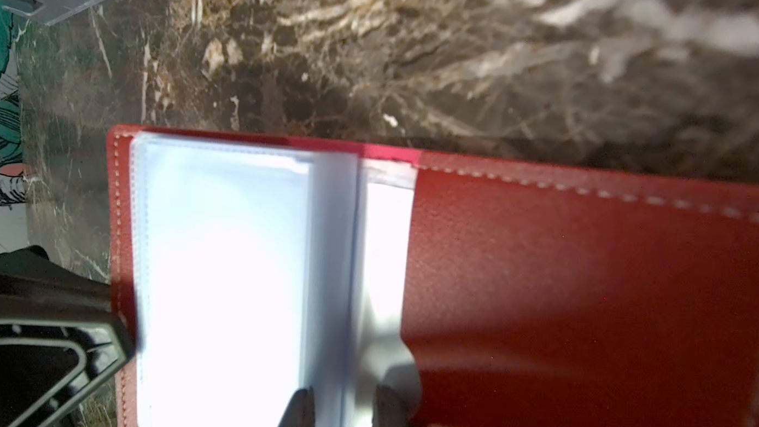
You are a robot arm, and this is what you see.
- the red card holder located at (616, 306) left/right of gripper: right
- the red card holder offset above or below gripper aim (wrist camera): up 46 millimetres
